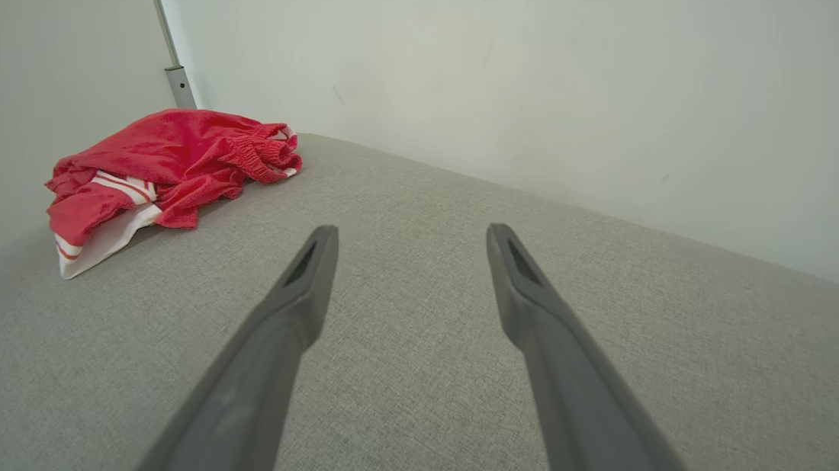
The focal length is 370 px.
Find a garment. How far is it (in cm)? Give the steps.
Location: (175, 163)
Edges: (49, 221), (285, 125)
Size in pixels = sqrt((285 - 49)**2 + (221 - 125)**2) = 255 px
True size ~ 25.1 cm
Depth = focal length * true size / size in pixels = 370 * 25.1 / 255 = 36.4 cm
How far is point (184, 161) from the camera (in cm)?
38.4
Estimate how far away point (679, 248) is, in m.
0.313
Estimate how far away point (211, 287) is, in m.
0.283
